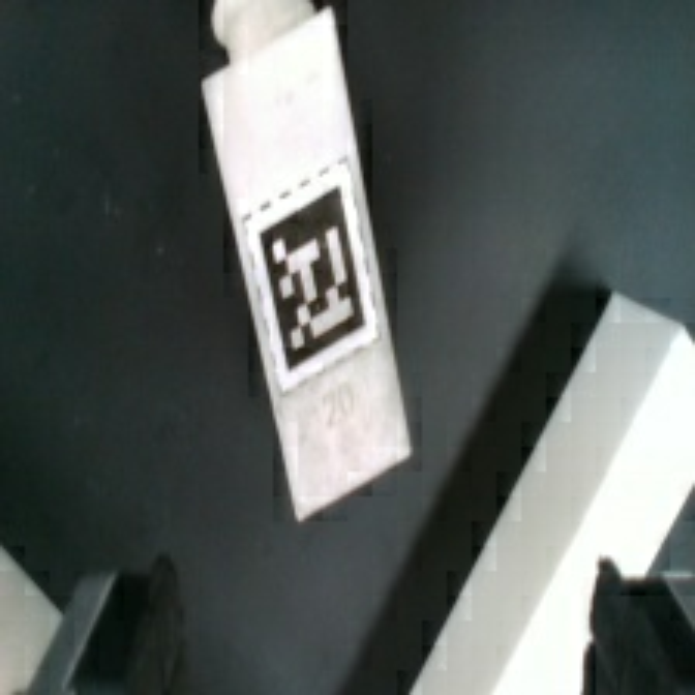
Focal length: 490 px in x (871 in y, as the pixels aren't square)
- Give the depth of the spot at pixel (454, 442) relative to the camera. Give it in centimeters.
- 15.6 centimeters
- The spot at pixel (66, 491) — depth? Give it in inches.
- 5.8 inches
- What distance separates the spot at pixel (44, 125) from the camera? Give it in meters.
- 0.134 meters
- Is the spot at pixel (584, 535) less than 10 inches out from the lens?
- Yes
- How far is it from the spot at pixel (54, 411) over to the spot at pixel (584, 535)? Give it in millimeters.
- 151 millimeters
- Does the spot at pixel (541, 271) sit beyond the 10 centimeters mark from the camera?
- Yes
